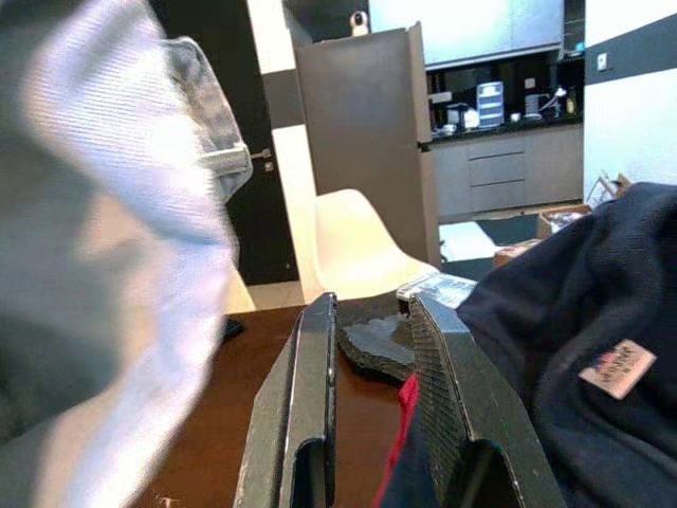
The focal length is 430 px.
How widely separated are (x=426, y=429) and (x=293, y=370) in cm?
3.1

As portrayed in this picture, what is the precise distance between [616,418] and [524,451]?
14.2 cm

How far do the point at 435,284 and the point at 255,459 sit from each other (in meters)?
0.50

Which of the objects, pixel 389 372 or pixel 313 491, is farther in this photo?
pixel 389 372

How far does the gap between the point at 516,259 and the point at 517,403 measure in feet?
0.56

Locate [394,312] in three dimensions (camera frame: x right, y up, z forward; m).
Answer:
(0.079, -0.091, 0.614)

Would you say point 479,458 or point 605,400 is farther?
point 605,400

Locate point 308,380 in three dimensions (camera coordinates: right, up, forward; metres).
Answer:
(-0.006, -0.024, 0.077)

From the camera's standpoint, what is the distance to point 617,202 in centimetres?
20.4

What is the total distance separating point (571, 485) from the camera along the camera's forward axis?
0.538 feet

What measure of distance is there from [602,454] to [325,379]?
0.487 ft

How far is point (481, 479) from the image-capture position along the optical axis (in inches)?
2.73

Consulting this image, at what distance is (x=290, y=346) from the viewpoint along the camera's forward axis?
8.6 cm

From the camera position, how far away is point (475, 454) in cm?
6.9

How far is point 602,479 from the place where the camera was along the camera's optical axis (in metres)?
0.16

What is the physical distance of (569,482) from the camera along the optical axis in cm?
16.5

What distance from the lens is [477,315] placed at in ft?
0.74

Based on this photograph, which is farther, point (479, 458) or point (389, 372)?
point (389, 372)

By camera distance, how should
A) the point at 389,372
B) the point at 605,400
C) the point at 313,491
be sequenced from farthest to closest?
the point at 389,372
the point at 605,400
the point at 313,491

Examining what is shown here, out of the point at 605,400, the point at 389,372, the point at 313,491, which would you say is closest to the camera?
the point at 313,491

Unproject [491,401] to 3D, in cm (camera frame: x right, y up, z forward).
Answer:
(2.6, -2.6, 7.4)

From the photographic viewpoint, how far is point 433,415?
0.08 m

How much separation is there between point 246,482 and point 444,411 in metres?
0.04
